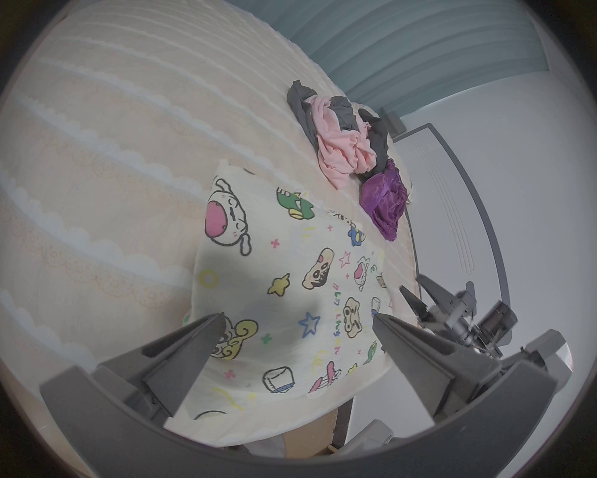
what is distance of the point at (201, 220) to the camera
(in centimetres) Answer in JSON.
Answer: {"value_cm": 12.8}
In the actual world, the point at (201, 220) is how far from the point at (299, 350)? (in centimetres) Answer in JSON.
Answer: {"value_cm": 13.7}
Which object, the point at (259, 143) or the point at (299, 350), has more distance to the camera? Answer in JSON.
Answer: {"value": "point at (259, 143)"}
Need depth of the point at (228, 236) from the camera. (in centimetres) Answer in JSON.
Answer: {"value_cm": 11.2}
